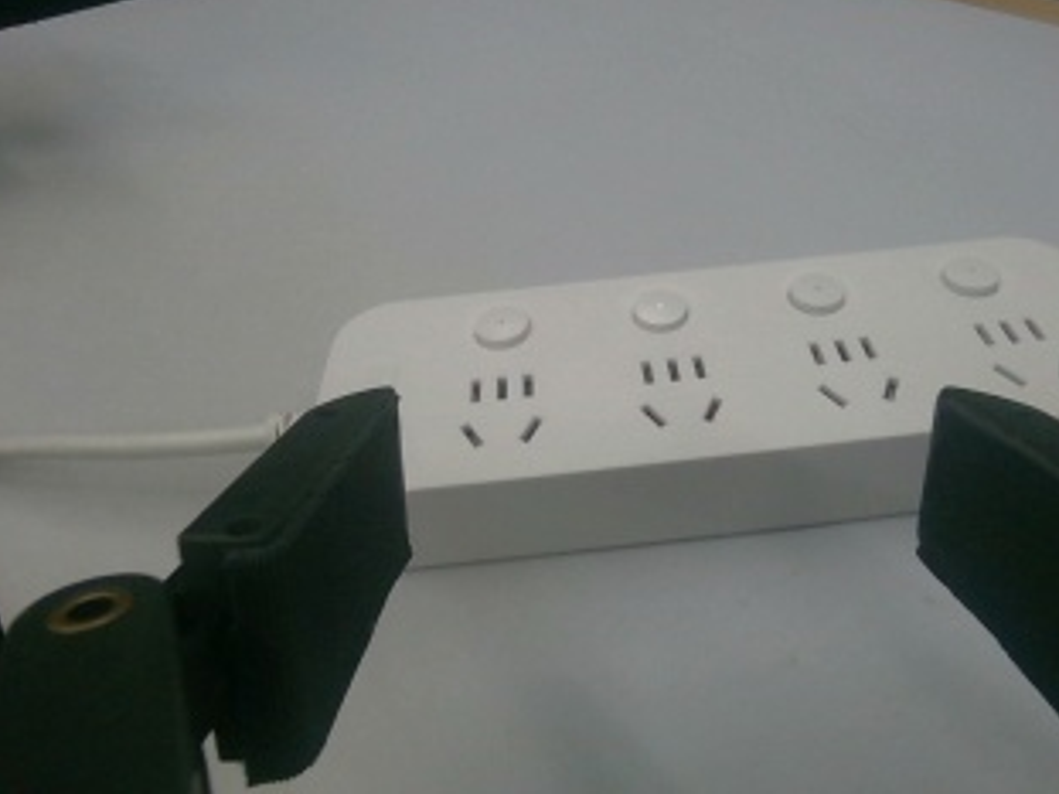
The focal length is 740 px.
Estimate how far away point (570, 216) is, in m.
0.283
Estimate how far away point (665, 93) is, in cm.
35.2
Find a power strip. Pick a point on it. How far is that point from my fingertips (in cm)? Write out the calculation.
Where the fingertips would meet: at (639, 441), depth ≈ 11.2 cm
Power strip: at (689, 403), depth ≈ 16.7 cm
Ahead = object depth - fingertip depth = 16.7 - 11.2 = 5.5 cm
Right of the fingertips ≈ 1.6 cm
Down from the fingertips ≈ -0.4 cm
Total distance = √(ahead² + right² + down²) = √(5.5² + 1.6² + (-0.4)²) = 5.7 cm
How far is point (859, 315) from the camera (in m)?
0.186
